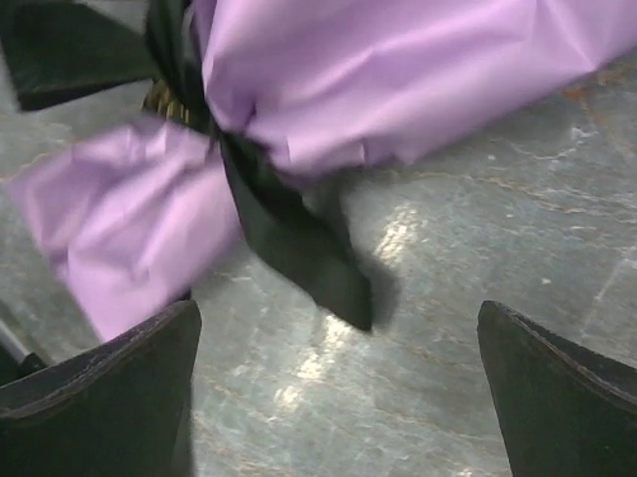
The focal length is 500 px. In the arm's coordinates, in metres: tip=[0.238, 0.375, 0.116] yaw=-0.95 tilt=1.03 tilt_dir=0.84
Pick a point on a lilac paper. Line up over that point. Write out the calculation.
Lilac paper: at (353, 53)
Spot straight below the gripper: (409, 312)
Gap right in the image: about -0.002 m
Gap up in the image: about 0.096 m
Image right, in the arm's axes = (cos(yaw), sin(yaw)) = (cos(-0.95), sin(-0.95)) = (0.582, -0.813)
Image up, in the arm's axes = (-sin(yaw), cos(yaw)) = (0.813, 0.582)
Move = gap right * image right + gap up * image up = -0.002 * (0.582, -0.813) + 0.096 * (0.813, 0.582) = (0.077, 0.057) m
Target = tip + move = (0.238, 0.375) + (0.077, 0.057) = (0.315, 0.432) m
Distance to move = sqrt(0.077^2 + 0.057^2) = 0.096 m
Lined up to begin with (within 0.02 m)? 0.096 >= 0.02, so no
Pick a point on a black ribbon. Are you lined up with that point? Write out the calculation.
Black ribbon: at (293, 241)
Spot straight below the gripper: (409, 312)
Gap right in the image: about -0.039 m
Gap up in the image: about 0.032 m
Image right, in the arm's axes = (cos(yaw), sin(yaw)) = (cos(-0.95), sin(-0.95)) = (0.582, -0.813)
Image up, in the arm's axes = (-sin(yaw), cos(yaw)) = (0.813, 0.582)
Move = gap right * image right + gap up * image up = -0.039 * (0.582, -0.813) + 0.032 * (0.813, 0.582) = (0.003, 0.050) m
Target = tip + move = (0.238, 0.375) + (0.003, 0.050) = (0.241, 0.425) m
Distance to move = sqrt(0.003^2 + 0.050^2) = 0.050 m
Lined up (within 0.02 m)? 0.050 >= 0.02, so no
